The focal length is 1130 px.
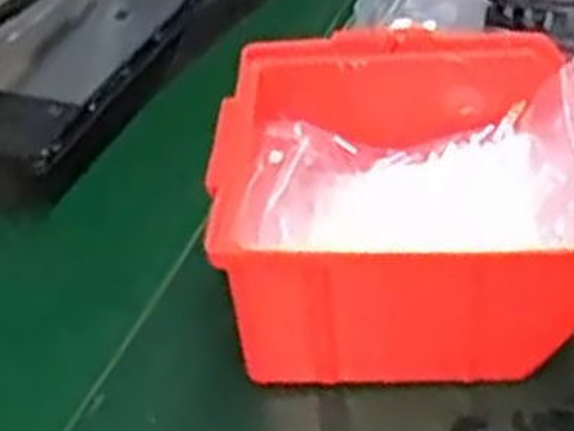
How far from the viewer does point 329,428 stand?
38.2 cm

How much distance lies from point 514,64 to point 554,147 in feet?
0.117

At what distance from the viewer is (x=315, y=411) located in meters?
0.388

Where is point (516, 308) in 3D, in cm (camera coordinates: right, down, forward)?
(7.3, 3.0, 35.6)

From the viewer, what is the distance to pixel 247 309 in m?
0.373

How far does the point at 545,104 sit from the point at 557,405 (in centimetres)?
12.6

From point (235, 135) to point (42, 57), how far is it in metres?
0.188

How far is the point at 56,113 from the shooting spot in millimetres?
505

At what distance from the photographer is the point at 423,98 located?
0.447m

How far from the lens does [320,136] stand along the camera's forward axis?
17.10 inches

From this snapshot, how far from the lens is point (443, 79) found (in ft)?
1.442

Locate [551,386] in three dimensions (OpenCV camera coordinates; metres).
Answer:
(0.091, 0.058, 0.377)

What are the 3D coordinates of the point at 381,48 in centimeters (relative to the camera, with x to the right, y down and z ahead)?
(3.7, -6.4, 44.1)

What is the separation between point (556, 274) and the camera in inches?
13.51

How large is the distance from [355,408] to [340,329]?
0.034m

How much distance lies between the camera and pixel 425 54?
0.433 m

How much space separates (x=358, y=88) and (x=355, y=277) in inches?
4.54
